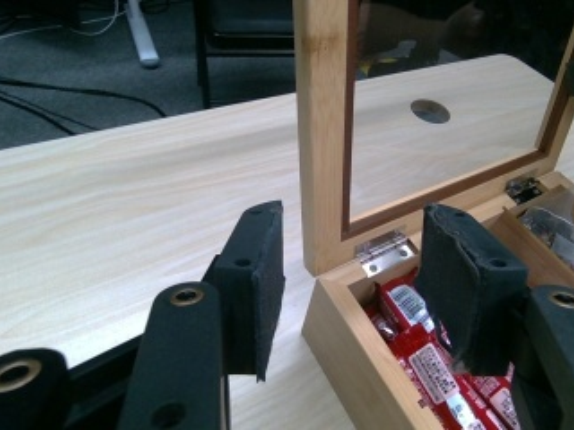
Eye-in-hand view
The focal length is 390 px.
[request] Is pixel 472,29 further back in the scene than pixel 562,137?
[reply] no
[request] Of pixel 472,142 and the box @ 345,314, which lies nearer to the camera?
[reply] the box @ 345,314
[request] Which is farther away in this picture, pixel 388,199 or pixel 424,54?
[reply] pixel 388,199
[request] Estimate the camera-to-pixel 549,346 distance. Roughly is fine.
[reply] 57 millimetres
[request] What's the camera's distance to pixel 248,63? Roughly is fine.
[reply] 1677 millimetres
